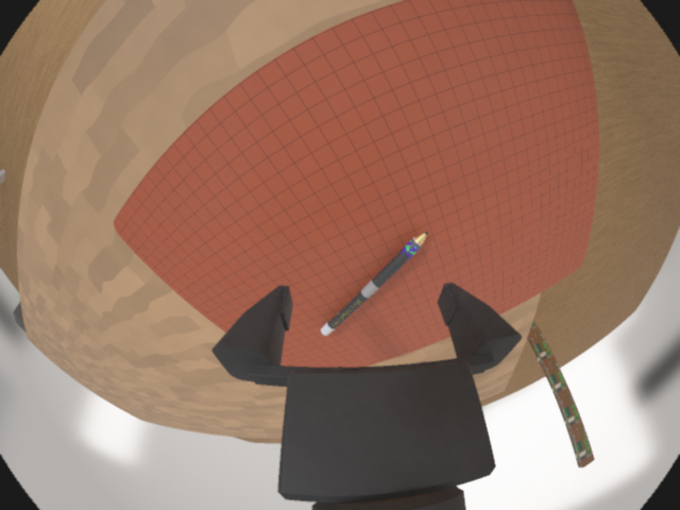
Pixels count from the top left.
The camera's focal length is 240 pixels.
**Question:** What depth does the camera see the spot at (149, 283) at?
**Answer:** 7.7 inches

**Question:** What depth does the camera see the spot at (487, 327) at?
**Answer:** 3.9 inches

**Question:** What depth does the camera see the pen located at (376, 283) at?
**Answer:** 7.5 inches

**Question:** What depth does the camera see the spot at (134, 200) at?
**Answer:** 5.6 inches

